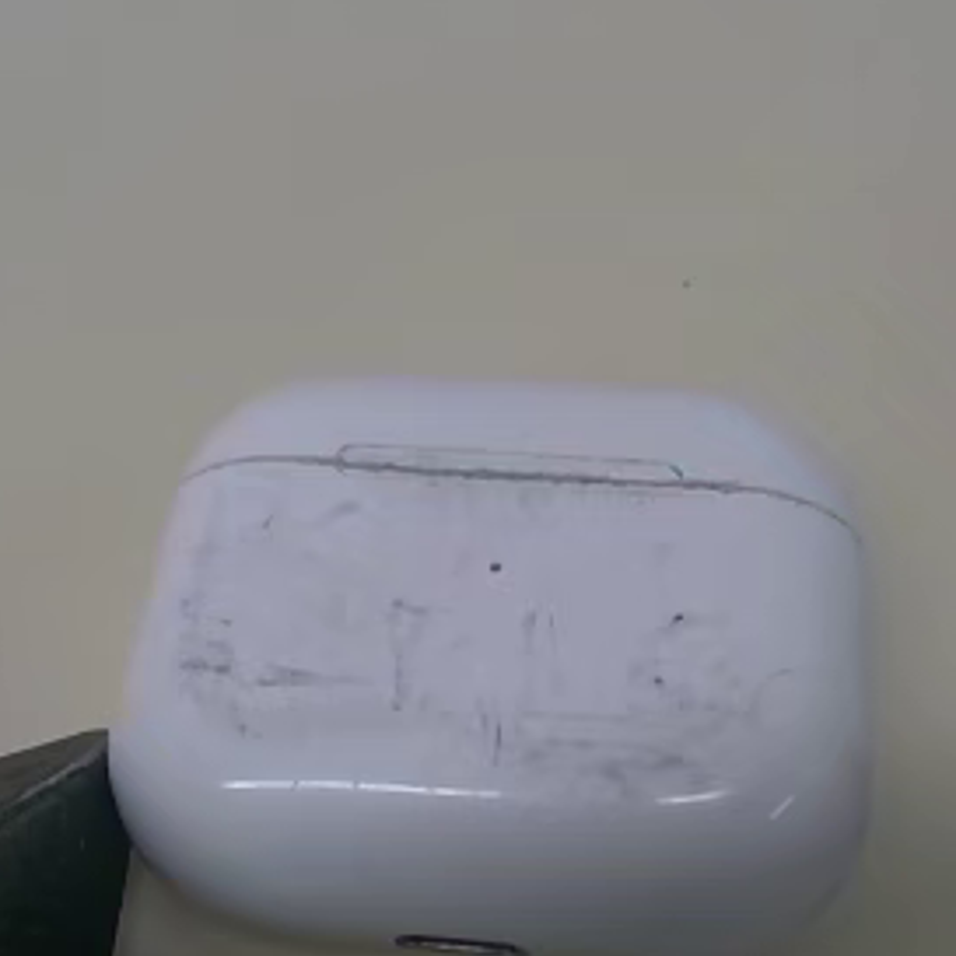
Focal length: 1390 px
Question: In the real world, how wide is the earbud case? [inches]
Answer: 1.9

